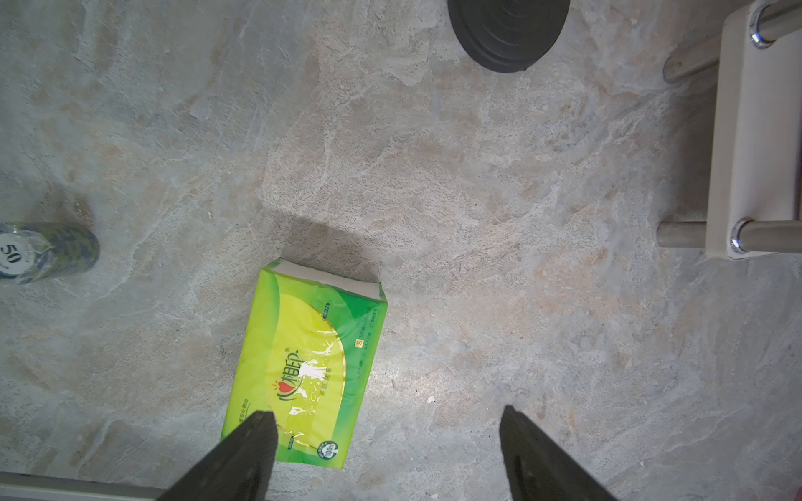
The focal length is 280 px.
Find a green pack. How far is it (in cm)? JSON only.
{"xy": [315, 320], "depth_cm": 19.6}
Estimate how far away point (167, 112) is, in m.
0.223
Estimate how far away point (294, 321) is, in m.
0.194
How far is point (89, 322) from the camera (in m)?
0.233
